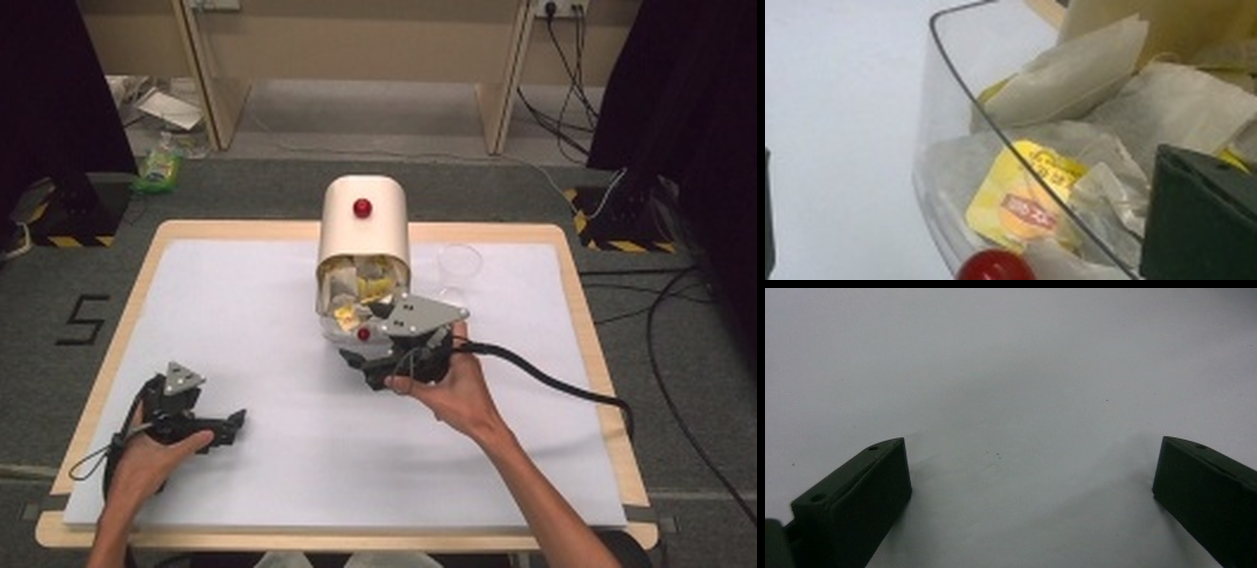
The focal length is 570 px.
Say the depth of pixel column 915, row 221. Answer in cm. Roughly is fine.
29
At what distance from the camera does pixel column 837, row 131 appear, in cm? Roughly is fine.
32
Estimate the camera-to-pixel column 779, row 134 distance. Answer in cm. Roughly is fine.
31
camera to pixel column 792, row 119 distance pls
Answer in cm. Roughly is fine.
32
